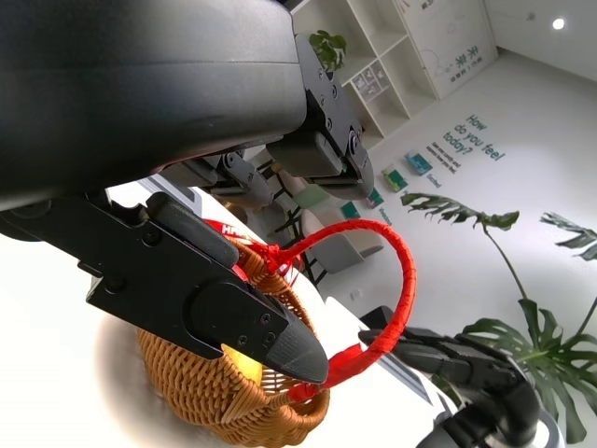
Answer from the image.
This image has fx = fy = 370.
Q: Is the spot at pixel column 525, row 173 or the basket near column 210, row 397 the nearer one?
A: the basket near column 210, row 397
